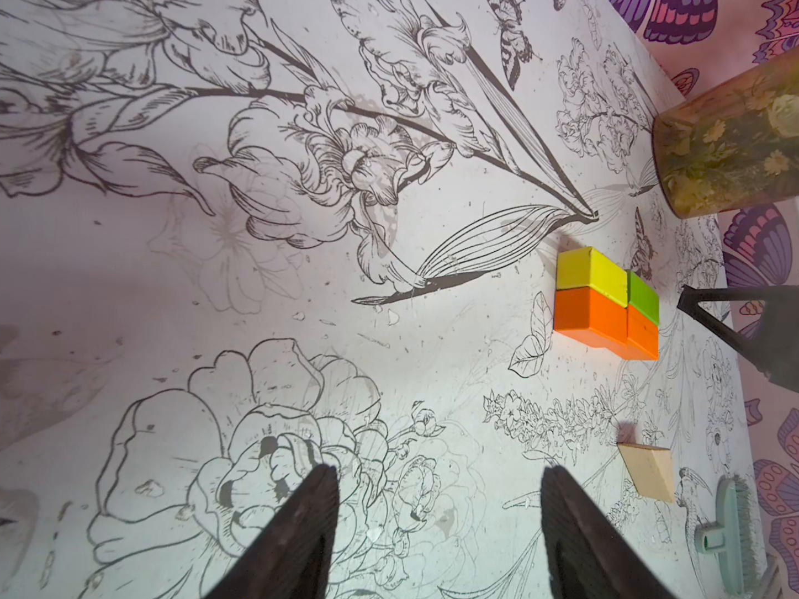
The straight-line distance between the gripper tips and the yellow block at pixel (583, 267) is 8.7 inches.
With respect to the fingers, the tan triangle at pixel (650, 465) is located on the right.
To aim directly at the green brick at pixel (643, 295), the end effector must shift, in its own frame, down.
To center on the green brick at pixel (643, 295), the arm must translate right.
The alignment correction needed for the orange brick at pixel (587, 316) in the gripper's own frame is 4.1 inches right and 2.2 inches down.
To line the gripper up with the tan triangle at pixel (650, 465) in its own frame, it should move 6.9 inches right and 7.3 inches down.
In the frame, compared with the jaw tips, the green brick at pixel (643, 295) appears higher.
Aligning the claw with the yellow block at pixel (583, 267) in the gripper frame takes 4.2 inches right and 1.3 inches down.
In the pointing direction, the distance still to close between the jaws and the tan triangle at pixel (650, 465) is 5.9 inches.
